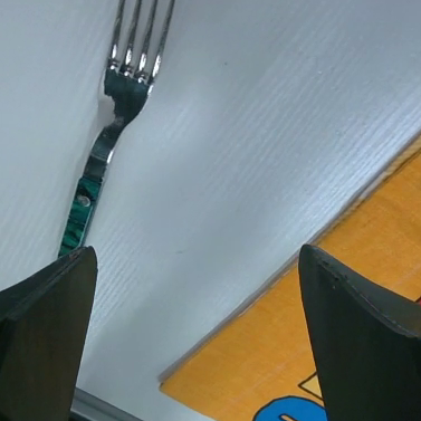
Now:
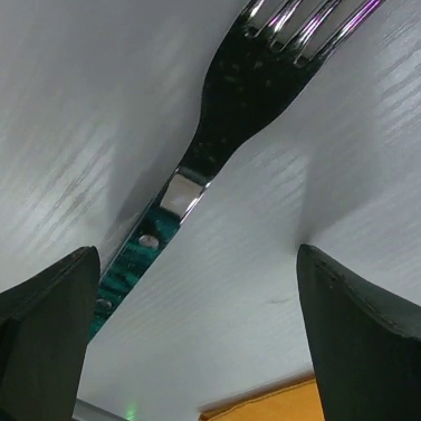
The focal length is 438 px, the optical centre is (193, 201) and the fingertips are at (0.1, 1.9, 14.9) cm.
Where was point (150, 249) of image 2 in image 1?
[86, 207]
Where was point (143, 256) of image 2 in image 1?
[83, 213]
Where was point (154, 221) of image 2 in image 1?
[85, 185]
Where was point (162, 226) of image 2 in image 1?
[90, 186]
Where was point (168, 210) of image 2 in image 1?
[92, 175]
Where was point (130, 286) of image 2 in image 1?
[78, 240]
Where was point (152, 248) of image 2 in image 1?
[87, 206]
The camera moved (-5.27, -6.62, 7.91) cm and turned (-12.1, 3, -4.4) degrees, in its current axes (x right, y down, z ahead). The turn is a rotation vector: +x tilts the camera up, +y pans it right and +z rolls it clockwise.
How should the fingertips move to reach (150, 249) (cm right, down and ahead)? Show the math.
In image 1: (86, 207)
Lens distortion: small
Corrected for the turn = (86, 207) rotated by (12.1, -3, 4.4) degrees = (62, 103)
Parallax in y = 103 - 249 = -146 px
Pixels from centre = 103 - 201 = -98 px
Depth = (focal length * move down - pixels from centre * move ahead) / parallax = (438 * (-6.62) - (-98) * 7.91) / (-146) = (-2899.56 - (-775.18)) / (-146) = -2124.38 / (-146) = 14.6 cm
Right of the camera = (x - centre x) * depth / focal length = (150 - 193) * 14.6 / 438 = -1.4 cm
Down from the camera = (y - centre y) * depth / focal length = (249 - 201) * 14.6 / 438 = 1.6 cm
From the fingertips = (right, down, depth) - fingertips = (-1.4, 1.6, 14.6) - (0.1, 1.9, 14.9) = (-1.5, -0.3, -0.3) cm
Between the fingers? yes
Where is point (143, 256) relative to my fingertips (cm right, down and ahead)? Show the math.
In image 1: (83, 213)
Lens distortion: small
Corrected for the turn = (83, 213) rotated by (12.1, -3, 4.4) degrees = (59, 109)
Parallax in y = 109 - 256 = -147 px
Pixels from centre = 109 - 201 = -92 px
Depth = (focal length * move down - pixels from centre * move ahead) / parallax = (438 * (-6.62) - (-92) * 7.91) / (-147) = (-2899.56 - (-727.72)) / (-147) = -2171.84 / (-147) = 14.8 cm
Right of the camera = (x - centre x) * depth / focal length = (143 - 193) * 14.8 / 438 = -1.7 cm
Down from the camera = (y - centre y) * depth / focal length = (256 - 201) * 14.8 / 438 = 1.9 cm
From the fingertips = (right, down, depth) - fingertips = (-1.7, 1.9, 14.8) - (0.1, 1.9, 14.9) = (-1.8, 0.0, -0.1) cm
Between the fingers? yes
